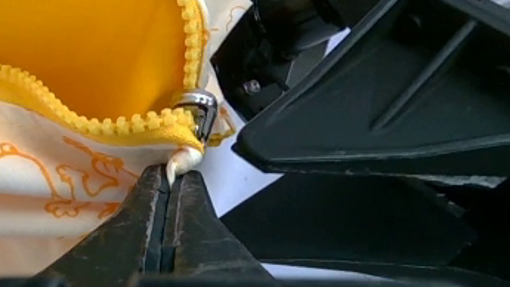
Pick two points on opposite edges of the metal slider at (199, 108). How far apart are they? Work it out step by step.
Real size: about 1.1 cm
Edge pixels: (186, 92), (212, 125)
Size in the image = sqrt((212 - 186)^2 + (125 - 92)^2) = 42 px
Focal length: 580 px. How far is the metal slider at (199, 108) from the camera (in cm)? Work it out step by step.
Depth = focal length * real size / size in the image = 580 * 1.1 / 42 = 15.2 cm
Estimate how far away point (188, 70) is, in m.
0.141
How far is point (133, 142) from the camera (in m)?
0.138
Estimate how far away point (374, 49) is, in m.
0.174
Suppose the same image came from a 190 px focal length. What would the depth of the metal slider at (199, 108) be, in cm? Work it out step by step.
Depth = focal length * real size / size in the image = 190 * 1.1 / 42 = 5.0 cm
